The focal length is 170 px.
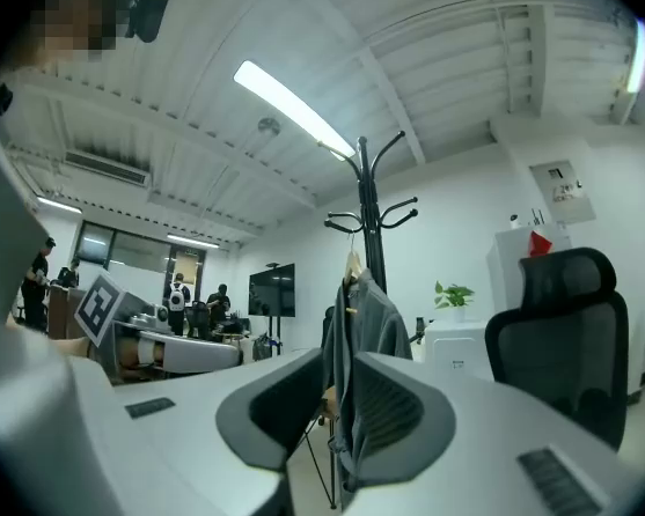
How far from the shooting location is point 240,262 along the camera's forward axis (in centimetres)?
446.4

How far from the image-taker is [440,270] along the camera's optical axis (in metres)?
1.41

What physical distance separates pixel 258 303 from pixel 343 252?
1624mm

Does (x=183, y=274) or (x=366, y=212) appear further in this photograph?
(x=183, y=274)

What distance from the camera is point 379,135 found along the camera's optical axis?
5.362 ft

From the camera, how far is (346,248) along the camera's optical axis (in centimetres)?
220.3

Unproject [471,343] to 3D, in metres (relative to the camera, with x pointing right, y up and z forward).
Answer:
(0.587, -0.333, 0.509)

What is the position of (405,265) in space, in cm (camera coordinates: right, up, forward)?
(84.2, -7.2, 165.3)

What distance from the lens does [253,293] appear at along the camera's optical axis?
2.92 meters

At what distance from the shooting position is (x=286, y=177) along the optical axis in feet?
7.78

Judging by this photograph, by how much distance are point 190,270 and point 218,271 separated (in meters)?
0.72

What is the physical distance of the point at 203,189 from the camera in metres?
2.49

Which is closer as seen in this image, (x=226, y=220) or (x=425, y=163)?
(x=425, y=163)

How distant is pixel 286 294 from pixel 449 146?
9.002ft

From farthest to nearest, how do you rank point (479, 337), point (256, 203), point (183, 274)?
1. point (183, 274)
2. point (256, 203)
3. point (479, 337)

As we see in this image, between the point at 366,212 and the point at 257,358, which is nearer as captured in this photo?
the point at 366,212

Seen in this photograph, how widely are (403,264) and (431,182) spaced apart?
96.8 centimetres

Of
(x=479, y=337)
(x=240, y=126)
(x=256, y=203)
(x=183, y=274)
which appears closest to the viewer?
(x=479, y=337)

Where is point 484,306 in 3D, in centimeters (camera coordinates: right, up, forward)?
(135.4, -39.3, 109.5)

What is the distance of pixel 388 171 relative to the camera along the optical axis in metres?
2.04

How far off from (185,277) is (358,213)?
4.33 meters

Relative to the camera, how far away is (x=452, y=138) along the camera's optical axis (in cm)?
145.8

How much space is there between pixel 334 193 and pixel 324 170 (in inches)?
17.96
